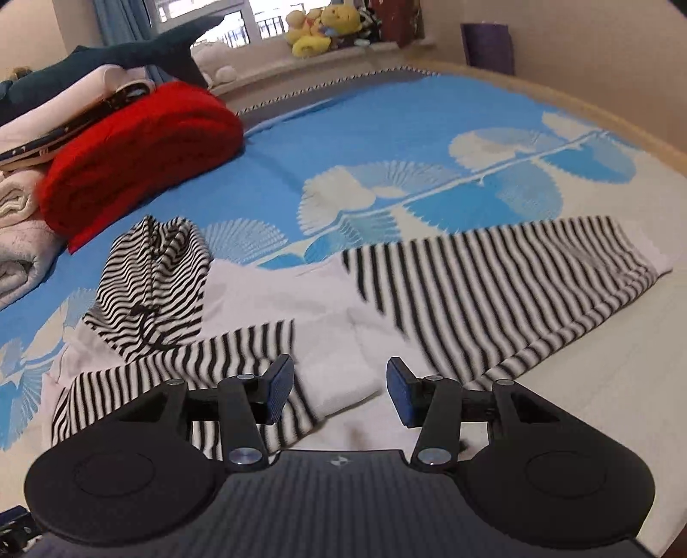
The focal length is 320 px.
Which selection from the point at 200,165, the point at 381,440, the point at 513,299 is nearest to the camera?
the point at 381,440

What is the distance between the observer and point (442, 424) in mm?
69

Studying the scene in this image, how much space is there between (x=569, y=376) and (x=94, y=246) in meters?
0.888

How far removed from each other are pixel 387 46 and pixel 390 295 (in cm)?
127.7

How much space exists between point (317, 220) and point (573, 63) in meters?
1.165

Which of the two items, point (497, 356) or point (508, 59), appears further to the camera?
point (508, 59)

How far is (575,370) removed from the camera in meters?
0.219

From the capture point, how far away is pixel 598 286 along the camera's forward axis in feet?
0.857

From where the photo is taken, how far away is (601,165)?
419 millimetres

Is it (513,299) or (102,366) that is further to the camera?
(102,366)

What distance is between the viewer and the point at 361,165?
0.537 metres

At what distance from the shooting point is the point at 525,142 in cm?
50.8

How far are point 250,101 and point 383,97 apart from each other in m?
0.545

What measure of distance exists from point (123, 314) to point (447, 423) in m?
0.444

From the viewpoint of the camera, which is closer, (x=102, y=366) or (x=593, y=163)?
(x=102, y=366)

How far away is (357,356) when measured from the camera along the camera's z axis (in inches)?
11.01

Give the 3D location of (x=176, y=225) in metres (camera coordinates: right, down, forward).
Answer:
(-0.262, -0.099, 0.462)

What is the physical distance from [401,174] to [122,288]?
0.481 metres

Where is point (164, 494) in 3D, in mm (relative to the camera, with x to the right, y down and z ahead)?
(-31, 36, 42)

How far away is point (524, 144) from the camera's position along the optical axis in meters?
0.504

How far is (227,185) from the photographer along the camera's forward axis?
2.010 ft

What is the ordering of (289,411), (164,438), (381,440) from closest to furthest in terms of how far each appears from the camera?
(164,438), (381,440), (289,411)

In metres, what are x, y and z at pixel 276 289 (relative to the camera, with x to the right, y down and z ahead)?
(-0.071, 0.002, 0.350)
